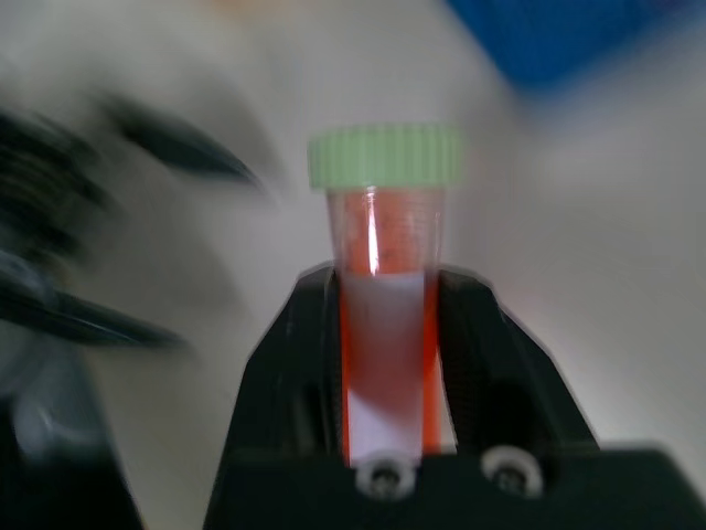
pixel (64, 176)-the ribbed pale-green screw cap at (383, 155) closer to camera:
ribbed pale-green screw cap at (383, 155)
